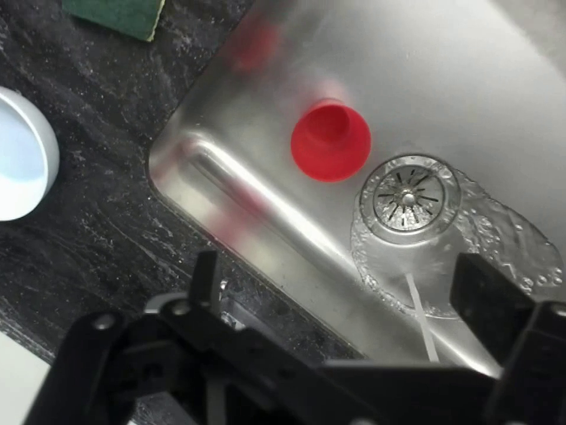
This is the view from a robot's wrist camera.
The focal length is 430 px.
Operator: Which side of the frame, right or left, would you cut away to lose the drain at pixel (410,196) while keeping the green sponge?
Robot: right
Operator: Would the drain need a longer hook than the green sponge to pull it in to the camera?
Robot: yes
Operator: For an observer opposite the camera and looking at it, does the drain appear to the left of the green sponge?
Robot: yes
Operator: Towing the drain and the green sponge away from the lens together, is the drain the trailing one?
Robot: no
